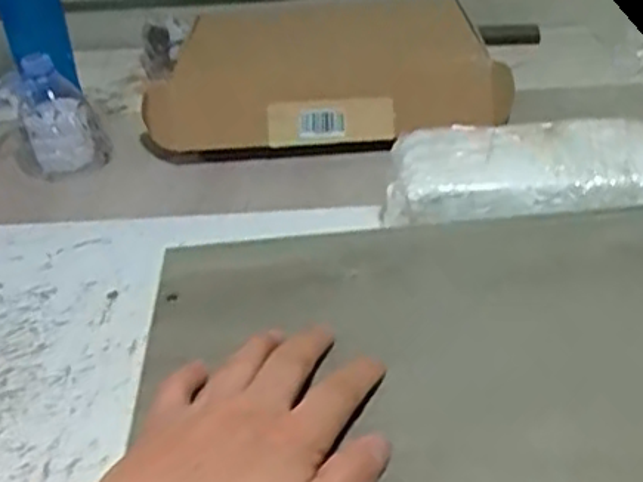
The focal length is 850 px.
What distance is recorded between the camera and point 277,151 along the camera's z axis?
939 mm

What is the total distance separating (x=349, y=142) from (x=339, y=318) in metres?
0.526

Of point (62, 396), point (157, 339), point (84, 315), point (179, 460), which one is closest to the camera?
point (179, 460)

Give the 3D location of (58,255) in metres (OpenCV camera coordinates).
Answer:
(-0.249, 0.013, 0.817)

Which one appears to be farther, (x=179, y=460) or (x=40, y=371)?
(x=40, y=371)

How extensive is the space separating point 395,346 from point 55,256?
0.500 meters

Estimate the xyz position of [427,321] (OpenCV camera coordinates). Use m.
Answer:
(0.053, 0.040, 0.420)

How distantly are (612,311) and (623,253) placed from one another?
53 mm

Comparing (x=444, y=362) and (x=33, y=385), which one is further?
(x=33, y=385)

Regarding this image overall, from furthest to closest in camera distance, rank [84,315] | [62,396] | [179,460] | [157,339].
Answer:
[84,315] → [62,396] → [157,339] → [179,460]

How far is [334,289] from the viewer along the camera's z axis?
1.519ft

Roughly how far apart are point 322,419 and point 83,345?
393mm

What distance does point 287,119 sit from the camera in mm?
974

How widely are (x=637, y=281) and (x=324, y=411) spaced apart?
191 mm

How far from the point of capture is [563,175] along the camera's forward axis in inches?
26.83

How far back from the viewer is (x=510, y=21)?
1.231 m

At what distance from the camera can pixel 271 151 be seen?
939mm

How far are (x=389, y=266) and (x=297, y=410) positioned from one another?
13.5cm

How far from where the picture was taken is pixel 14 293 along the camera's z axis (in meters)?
0.785

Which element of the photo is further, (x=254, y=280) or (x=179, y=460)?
(x=254, y=280)

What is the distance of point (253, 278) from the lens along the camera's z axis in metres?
0.472

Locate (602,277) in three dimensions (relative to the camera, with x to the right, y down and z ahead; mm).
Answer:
(148, 19, 445)

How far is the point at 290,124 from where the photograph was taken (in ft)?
3.226
